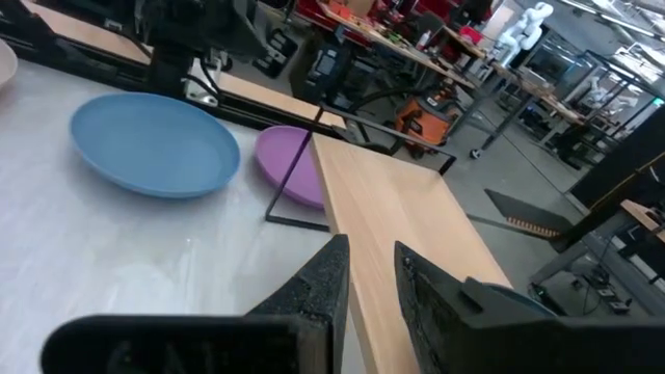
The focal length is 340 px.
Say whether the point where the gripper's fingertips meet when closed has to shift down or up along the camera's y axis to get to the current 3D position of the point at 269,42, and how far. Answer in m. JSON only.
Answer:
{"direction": "up", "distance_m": 0.198}

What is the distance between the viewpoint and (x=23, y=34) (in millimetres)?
455

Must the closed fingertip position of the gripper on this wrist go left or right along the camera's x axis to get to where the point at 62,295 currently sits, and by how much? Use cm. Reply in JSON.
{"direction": "left", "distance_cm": 23.6}

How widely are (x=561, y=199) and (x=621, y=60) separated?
2068 mm

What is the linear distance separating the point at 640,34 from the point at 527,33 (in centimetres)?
262.3

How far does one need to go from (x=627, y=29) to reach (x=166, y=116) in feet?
18.931

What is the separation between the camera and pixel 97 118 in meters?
0.402

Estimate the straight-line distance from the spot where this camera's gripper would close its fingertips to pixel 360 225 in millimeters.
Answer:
182

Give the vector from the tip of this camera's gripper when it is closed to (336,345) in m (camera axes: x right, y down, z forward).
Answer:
(-0.010, 0.015, -0.037)

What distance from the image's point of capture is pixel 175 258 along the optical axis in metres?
0.349

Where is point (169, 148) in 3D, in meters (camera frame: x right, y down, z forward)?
(-0.221, -0.055, 0.452)

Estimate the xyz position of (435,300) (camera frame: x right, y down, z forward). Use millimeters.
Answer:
(21, 23, 68)

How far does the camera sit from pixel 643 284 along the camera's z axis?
2.043 metres

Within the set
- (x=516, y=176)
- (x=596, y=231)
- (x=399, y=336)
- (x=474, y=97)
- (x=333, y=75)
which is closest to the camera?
(x=399, y=336)

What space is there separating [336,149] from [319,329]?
325 millimetres

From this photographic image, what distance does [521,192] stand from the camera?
3.606 meters

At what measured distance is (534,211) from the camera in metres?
3.351

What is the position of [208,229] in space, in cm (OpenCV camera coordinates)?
(-14.8, 4.7, 39.6)

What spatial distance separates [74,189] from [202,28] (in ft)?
0.708

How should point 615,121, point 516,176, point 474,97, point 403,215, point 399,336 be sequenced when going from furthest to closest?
1. point 615,121
2. point 516,176
3. point 474,97
4. point 403,215
5. point 399,336

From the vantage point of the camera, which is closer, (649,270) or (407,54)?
(649,270)

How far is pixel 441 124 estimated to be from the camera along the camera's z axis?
2.898m

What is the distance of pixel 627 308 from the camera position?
2.179 metres

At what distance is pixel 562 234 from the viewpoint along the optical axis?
309.3cm

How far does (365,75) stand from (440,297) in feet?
9.677

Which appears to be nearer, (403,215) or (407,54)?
(403,215)

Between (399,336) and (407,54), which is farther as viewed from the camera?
(407,54)
